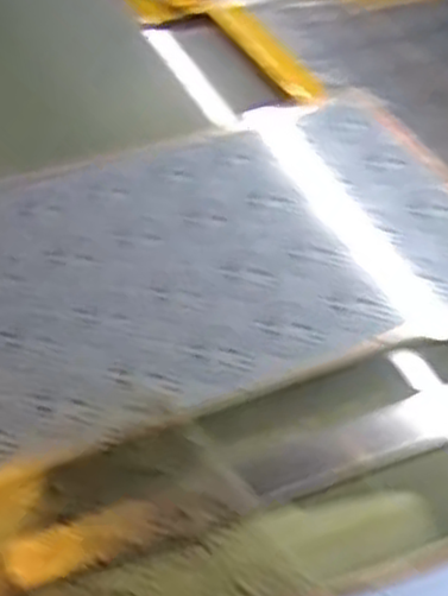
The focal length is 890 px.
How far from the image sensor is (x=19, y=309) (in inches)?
22.49

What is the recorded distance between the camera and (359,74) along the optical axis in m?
0.81

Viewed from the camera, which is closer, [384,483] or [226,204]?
[384,483]

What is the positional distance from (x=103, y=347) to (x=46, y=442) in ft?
0.27

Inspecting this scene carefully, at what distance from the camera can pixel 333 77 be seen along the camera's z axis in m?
0.81

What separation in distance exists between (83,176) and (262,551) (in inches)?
13.06

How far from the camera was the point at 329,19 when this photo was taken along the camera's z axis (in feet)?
2.81

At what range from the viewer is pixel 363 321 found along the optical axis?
1.953ft

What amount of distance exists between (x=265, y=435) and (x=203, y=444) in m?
0.04

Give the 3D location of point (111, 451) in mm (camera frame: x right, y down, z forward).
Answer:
(-65, 88, 500)

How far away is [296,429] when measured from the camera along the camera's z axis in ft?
1.74

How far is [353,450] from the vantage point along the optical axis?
0.53m

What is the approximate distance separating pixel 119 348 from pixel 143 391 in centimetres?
3.7

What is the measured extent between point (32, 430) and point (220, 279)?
17.9cm

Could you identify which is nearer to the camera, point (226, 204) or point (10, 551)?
point (10, 551)

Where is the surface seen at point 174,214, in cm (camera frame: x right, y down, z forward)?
(-3.7, -6.1, 65.7)

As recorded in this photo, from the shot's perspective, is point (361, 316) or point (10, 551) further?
point (361, 316)

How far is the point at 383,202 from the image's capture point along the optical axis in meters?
0.69

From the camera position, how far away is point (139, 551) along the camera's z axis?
462mm

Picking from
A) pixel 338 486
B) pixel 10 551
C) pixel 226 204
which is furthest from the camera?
pixel 226 204

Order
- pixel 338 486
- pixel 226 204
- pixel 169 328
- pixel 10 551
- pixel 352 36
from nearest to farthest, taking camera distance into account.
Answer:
pixel 10 551, pixel 338 486, pixel 169 328, pixel 226 204, pixel 352 36

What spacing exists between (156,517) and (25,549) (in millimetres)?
73

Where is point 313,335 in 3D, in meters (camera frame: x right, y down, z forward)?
(0.057, 0.025, 0.583)
